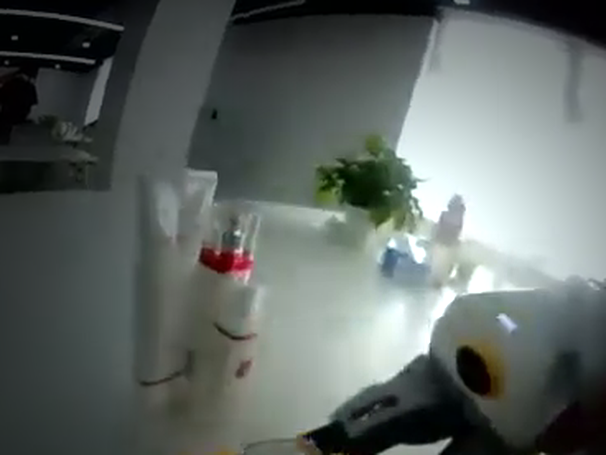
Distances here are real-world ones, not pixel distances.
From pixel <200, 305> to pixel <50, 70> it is 17.2 feet.
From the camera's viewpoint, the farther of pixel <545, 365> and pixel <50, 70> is pixel <50, 70>.
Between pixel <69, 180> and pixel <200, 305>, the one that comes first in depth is pixel <200, 305>.
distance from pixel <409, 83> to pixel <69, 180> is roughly 9.3 feet
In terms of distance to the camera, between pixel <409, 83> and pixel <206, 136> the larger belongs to pixel <206, 136>.
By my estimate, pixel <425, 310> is 2.2 feet from the camera.
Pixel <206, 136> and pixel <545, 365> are 12.0 feet apart.
